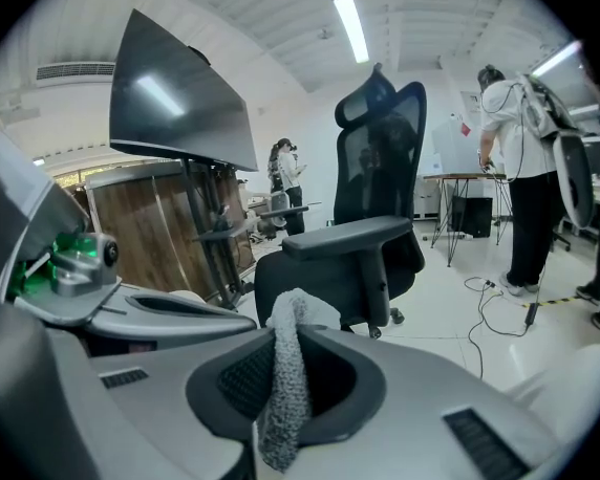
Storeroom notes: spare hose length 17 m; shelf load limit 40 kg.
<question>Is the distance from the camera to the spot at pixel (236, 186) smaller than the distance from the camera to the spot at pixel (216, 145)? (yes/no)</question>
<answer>no</answer>
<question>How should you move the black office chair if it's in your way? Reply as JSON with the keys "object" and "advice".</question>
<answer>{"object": "black office chair", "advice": "Push it slowly so it rolls on its casters, and keep it clear of the cables on the floor."}</answer>
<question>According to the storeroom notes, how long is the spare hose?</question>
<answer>The spare hose is 17 m long.</answer>
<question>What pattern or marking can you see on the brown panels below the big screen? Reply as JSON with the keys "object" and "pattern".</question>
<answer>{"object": "brown panels", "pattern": "wood grain"}</answer>
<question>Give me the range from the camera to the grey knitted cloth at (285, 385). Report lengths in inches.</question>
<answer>3.2</answer>
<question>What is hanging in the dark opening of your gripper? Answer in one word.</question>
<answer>Cloth</answer>
